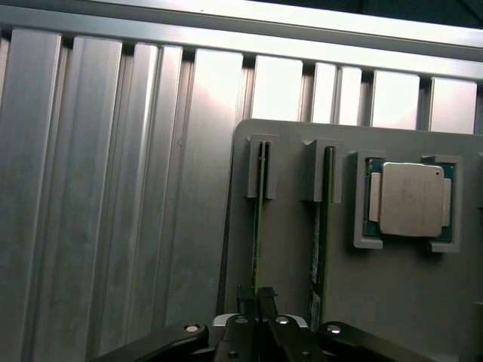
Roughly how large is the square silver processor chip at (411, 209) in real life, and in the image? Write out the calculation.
True size ~ 4.3 cm
Endpoints: (410, 236), (413, 164)
Apparent size = sqrt((413 - 410)**2 + (236 - 164)**2) = 72 px
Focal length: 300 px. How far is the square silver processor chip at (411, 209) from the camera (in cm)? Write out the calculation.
Distance from the camera = focal length * true size / apparent size = 300 * 4.3 / 72 = 17.9 cm
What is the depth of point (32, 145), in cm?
18.9
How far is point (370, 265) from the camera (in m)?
0.184
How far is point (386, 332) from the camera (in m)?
0.183
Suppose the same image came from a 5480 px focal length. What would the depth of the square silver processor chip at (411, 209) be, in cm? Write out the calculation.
Distance from the camera = focal length * true size / apparent size = 5480 * 4.3 / 72 = 327.3 cm
